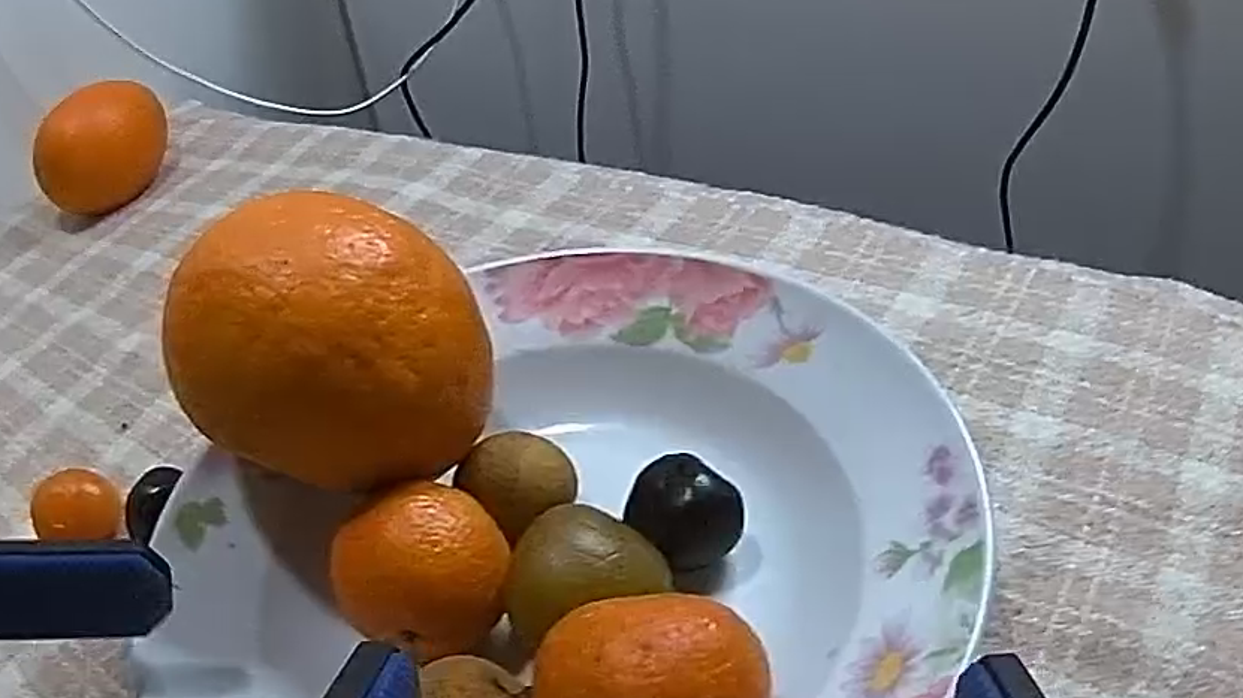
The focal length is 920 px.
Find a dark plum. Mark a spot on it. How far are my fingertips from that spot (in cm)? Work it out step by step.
Where the fingertips would meet: pixel (687, 681), depth ≈ 12.9 cm
Dark plum: pixel (684, 507), depth ≈ 19.1 cm
Ahead = object depth - fingertip depth = 19.1 - 12.9 = 6.2 cm
Right of the fingertips ≈ 0.0 cm
Down from the fingertips ≈ -2.0 cm
Straight-line distance = √(ahead² + right² + down²) = √(6.2² + 0.0² + (-2.0)²) = 6.5 cm
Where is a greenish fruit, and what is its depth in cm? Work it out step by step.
Pixel: (587, 571)
Opposite edges: (503, 599), (641, 537)
Size in the image = √((641 - 503)² + (599 - 537)²) = 151 px
Actual size ≈ 2.9 cm
Distance from the camera = focal length × actual size / size in the image = 920 × 2.9 / 151 = 17.7 cm
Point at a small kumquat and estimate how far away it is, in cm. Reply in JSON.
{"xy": [75, 507], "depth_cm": 22.0}
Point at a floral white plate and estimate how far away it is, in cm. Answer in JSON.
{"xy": [868, 410], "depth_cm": 20.4}
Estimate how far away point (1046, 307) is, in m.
0.27
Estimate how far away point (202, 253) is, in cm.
16.4
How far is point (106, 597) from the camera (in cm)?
14.5
